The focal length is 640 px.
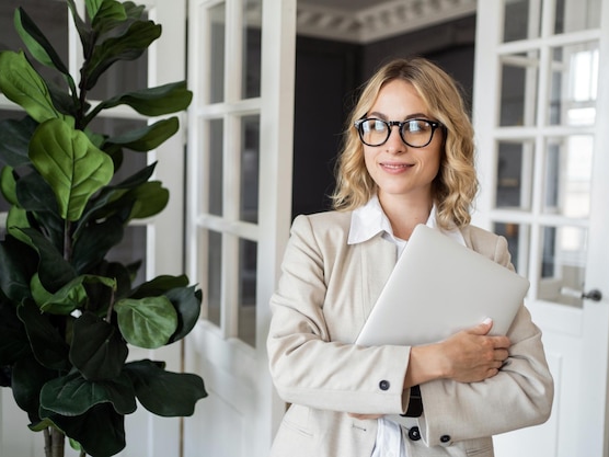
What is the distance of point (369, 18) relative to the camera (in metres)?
6.95

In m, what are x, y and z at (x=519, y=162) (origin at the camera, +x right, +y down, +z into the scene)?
(1.03, -0.31, 3.05)

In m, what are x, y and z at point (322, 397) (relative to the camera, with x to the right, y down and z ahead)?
(0.03, 0.31, 1.18)

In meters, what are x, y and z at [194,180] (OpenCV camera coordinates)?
(-0.41, -0.18, 2.42)

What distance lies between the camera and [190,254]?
2.47 m

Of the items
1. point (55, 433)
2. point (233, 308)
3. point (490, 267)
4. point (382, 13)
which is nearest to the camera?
point (490, 267)

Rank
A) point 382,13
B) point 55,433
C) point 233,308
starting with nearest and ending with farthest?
point 55,433 → point 233,308 → point 382,13

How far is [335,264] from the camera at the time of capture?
131 cm

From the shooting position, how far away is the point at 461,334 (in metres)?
1.19

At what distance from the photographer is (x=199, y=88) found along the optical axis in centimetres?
237

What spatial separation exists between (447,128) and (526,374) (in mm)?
504

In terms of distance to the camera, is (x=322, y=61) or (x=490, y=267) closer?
(x=490, y=267)

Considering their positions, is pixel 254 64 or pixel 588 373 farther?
pixel 588 373

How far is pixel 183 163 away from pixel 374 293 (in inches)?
52.4

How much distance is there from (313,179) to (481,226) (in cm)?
441

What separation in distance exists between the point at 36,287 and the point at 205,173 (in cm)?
93

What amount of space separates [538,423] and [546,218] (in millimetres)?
1709

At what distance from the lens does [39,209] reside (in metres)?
1.64

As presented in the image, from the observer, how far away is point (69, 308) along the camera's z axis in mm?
1639

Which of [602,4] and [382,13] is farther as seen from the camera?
[382,13]

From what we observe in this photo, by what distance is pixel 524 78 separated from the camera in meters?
2.98

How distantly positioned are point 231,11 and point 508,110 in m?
1.51

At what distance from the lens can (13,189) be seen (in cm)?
178
